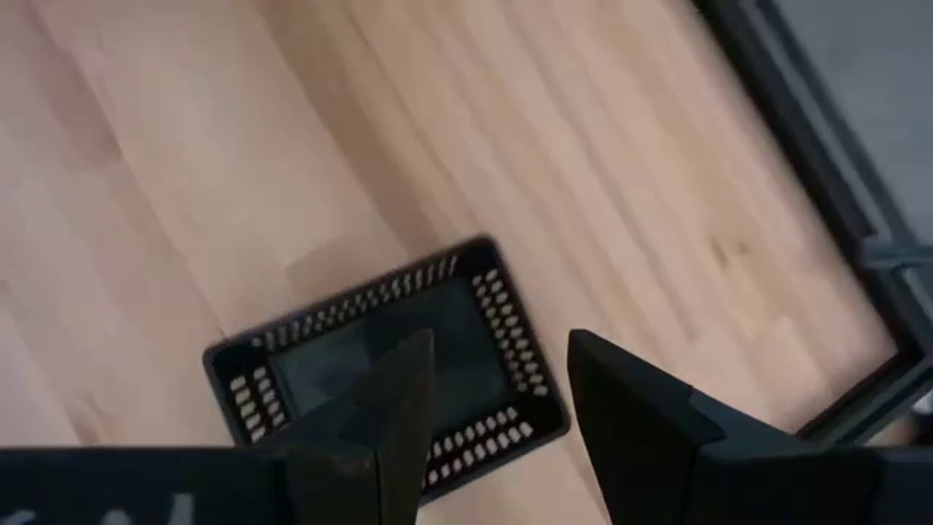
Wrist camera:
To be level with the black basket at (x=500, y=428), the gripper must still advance 12.9 centimetres.
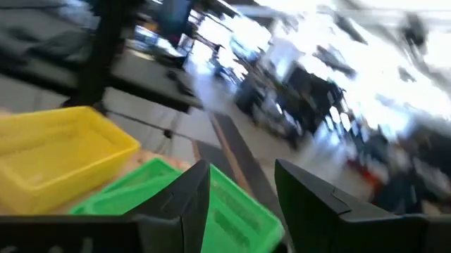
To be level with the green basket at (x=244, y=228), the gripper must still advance 15.6 centimetres.
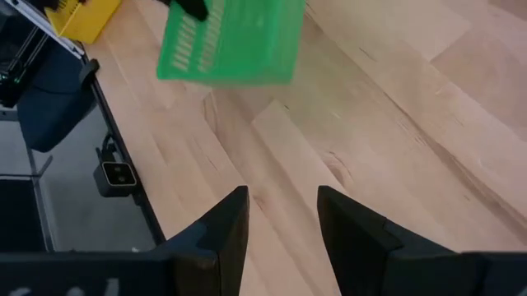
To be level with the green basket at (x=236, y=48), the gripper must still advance 19.9 centimetres.
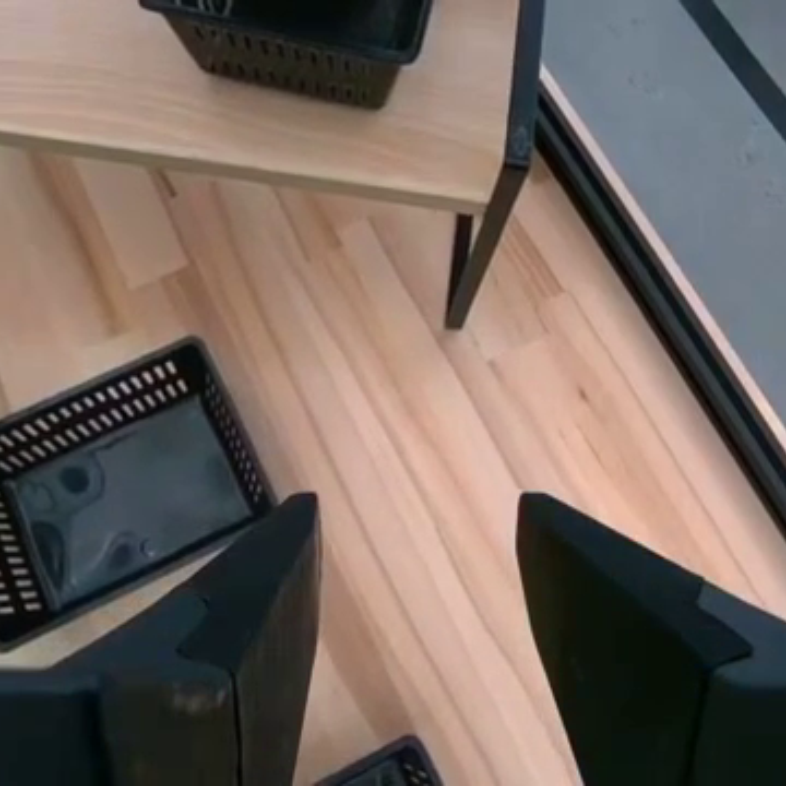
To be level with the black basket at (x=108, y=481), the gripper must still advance 27.8 centimetres.
